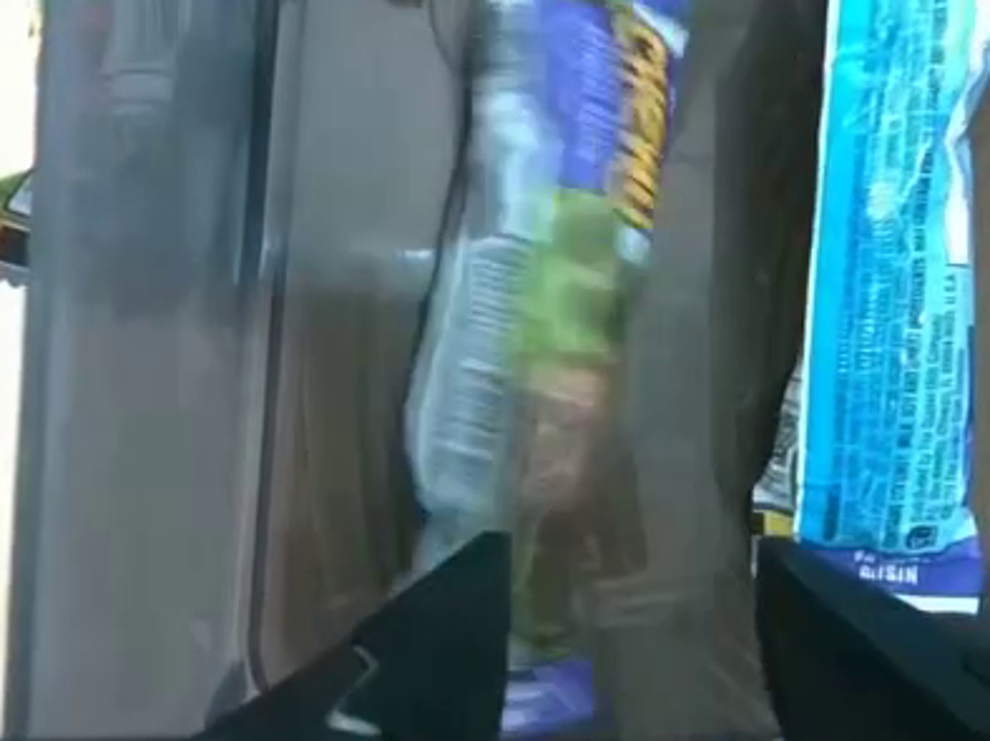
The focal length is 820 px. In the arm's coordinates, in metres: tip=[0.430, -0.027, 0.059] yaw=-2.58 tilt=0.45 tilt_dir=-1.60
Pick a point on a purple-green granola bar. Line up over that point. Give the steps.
Purple-green granola bar: pixel (541, 295)
Where the gripper would land: (562, 538)
Gap right in the picture: about -0.008 m
Gap up in the picture: about 0.039 m
Picture right, in the arm's axes = (cos(yaw), sin(yaw)) = (cos(-2.58), sin(-2.58)) = (-0.846, -0.533)
Picture up, in the arm's axes = (-sin(yaw), cos(yaw)) = (0.533, -0.846)
Move = gap right * picture right + gap up * picture up = -0.008 * (-0.846, -0.533) + 0.039 * (0.533, -0.846) = (0.028, -0.029) m
Goal = tip + move = (0.430, -0.027) + (0.028, -0.029) = (0.458, -0.056) m
Distance to move = sqrt(0.028^2 + (-0.029)^2) = 0.040 m
Already lined up (within 0.02 m)? 0.040 >= 0.02, so no
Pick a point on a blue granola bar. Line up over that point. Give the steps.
Blue granola bar: pixel (893, 267)
Where the gripper would land: (562, 538)
Gap right in the picture: about 0.048 m
Gap up in the picture: about 0.045 m
Picture right, in the arm's axes = (cos(yaw), sin(yaw)) = (cos(-2.58), sin(-2.58)) = (-0.846, -0.533)
Picture up, in the arm's axes = (-sin(yaw), cos(yaw)) = (0.533, -0.846)
Move = gap right * picture right + gap up * picture up = 0.048 * (-0.846, -0.533) + 0.045 * (0.533, -0.846) = (-0.017, -0.064) m
Goal = tip + move = (0.430, -0.027) + (-0.017, -0.064) = (0.413, -0.091) m
Distance to move = sqrt((-0.017)^2 + (-0.064)^2) = 0.066 m
Already lined up (within 0.02 m)? 0.066 >= 0.02, so no
